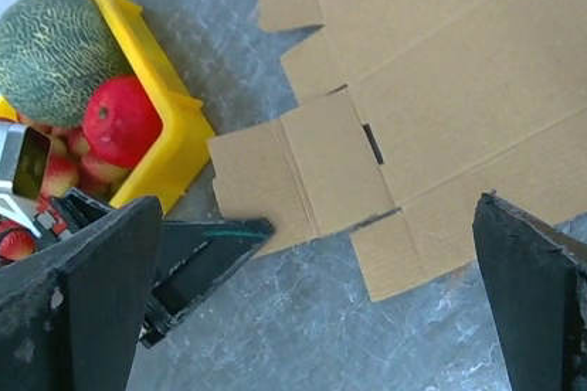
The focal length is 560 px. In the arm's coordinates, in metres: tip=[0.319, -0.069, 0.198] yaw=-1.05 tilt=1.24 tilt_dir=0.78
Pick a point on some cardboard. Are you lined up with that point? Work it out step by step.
Cardboard: pixel (542, 36)
Where the gripper would land if lowered vertically: (526, 251)
Offset right in the image ≈ 0.023 m
Offset up in the image ≈ 0.118 m
Image right, in the arm's axes = (cos(yaw), sin(yaw)) = (cos(-1.05), sin(-1.05)) = (0.498, -0.867)
Image up, in the arm's axes = (-sin(yaw), cos(yaw)) = (0.867, 0.498)
Move = offset right * image right + offset up * image up = 0.023 * (0.498, -0.867) + 0.118 * (0.867, 0.498) = (0.114, 0.039) m
Target = tip + move = (0.319, -0.069) + (0.114, 0.039) = (0.433, -0.030) m
Distance to move = sqrt(0.114^2 + 0.039^2) = 0.120 m
Lined up (within 0.02 m)? 0.120 >= 0.02, so no
